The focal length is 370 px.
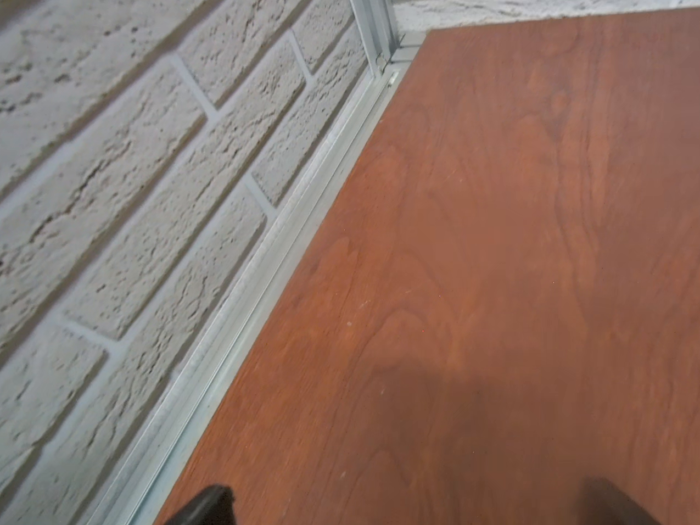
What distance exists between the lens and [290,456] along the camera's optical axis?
7.94 inches

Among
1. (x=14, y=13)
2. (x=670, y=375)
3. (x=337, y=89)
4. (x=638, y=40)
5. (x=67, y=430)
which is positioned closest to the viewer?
(x=670, y=375)

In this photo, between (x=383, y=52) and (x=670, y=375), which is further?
(x=383, y=52)

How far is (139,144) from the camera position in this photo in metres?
0.261

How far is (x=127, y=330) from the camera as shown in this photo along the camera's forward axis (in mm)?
271

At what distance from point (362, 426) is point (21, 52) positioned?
241 millimetres

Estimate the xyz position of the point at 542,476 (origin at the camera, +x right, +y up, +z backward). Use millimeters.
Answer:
(85, -89, -147)

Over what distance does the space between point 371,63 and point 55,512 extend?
1.505 ft

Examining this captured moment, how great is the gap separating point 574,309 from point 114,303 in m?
0.279

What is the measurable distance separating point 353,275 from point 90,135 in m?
0.165

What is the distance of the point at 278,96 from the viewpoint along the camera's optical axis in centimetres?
35.1

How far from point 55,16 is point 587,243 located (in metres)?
0.305

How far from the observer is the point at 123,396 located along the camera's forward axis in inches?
10.78

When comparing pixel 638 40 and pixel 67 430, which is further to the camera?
pixel 638 40

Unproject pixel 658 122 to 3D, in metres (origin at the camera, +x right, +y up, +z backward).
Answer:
(0.211, 0.091, -0.225)

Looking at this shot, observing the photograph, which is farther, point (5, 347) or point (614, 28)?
point (614, 28)

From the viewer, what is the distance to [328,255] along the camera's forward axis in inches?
10.71

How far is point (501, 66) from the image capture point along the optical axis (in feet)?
1.055

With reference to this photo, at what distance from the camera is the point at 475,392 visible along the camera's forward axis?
0.178 metres

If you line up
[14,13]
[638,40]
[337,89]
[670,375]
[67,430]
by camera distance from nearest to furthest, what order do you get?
1. [670,375]
2. [14,13]
3. [67,430]
4. [638,40]
5. [337,89]

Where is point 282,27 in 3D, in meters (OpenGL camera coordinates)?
(-0.055, 0.191, -0.345)

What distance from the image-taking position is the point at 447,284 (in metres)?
0.220

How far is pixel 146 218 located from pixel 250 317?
0.096 metres
